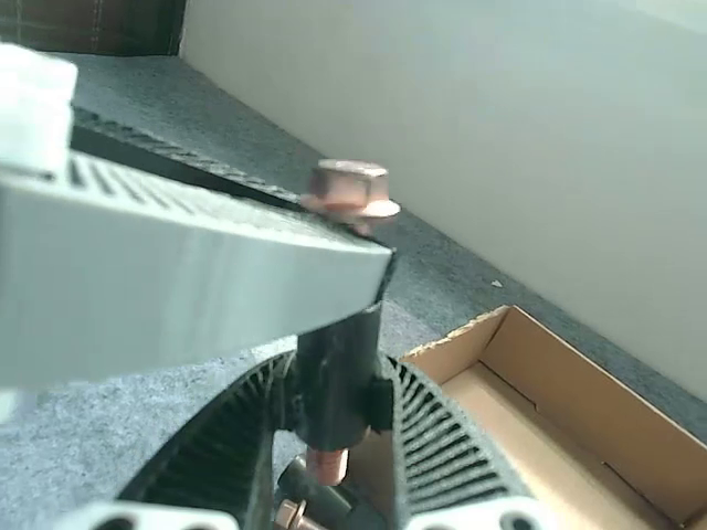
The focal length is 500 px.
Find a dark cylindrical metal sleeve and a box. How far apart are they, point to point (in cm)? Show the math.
Dark cylindrical metal sleeve: pixel (337, 356), depth ≈ 10.8 cm
Box: pixel (610, 463), depth ≈ 30.6 cm
Difference in the image plane ≈ 18.6 cm
Depth difference = 30.6 - 10.8 = 19.8 cm
Distance = √(difference in the image plane² + depth difference²) = √(18.6² + 19.8²) = 27.2 cm
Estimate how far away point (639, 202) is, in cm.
41.2
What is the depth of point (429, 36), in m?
0.484
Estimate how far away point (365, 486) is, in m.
0.237
